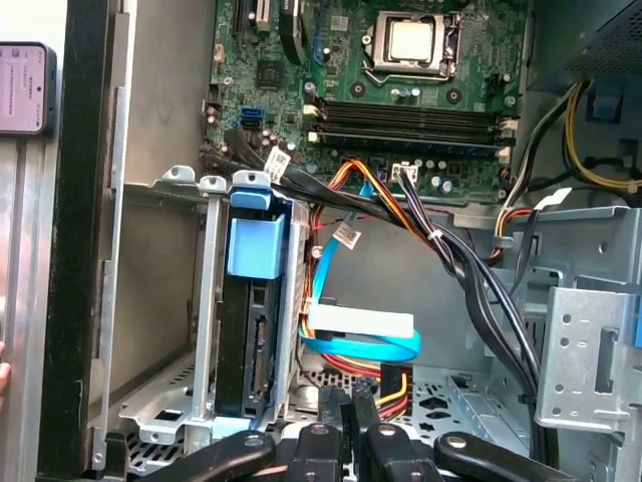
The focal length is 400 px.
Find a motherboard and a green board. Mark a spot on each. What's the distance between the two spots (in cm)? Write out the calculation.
Motherboard: pixel (399, 85), depth ≈ 31.1 cm
Green board: pixel (492, 35), depth ≈ 30.6 cm
Gap in the image plane ≈ 8.1 cm
Depth gap = 31.1 - 30.6 = 0.5 cm
Distance = √(gap in the image plane² + depth gap²) = √(8.1² + 0.5²) = 8.1 cm
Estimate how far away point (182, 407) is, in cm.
20.5
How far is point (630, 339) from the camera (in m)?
0.166
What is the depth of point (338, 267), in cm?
33.8
